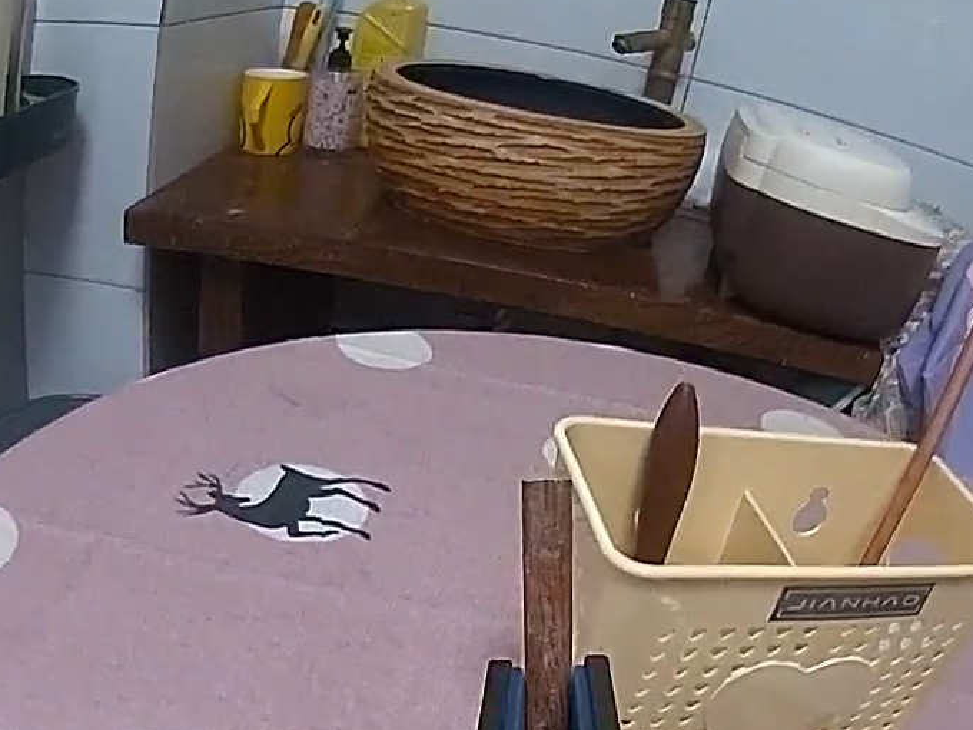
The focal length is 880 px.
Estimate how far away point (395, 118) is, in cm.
83.2
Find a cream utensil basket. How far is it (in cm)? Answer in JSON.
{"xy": [764, 660], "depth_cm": 23.6}
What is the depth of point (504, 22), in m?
1.109
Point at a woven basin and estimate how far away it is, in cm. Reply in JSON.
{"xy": [511, 156], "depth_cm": 80.0}
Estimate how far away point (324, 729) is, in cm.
32.9
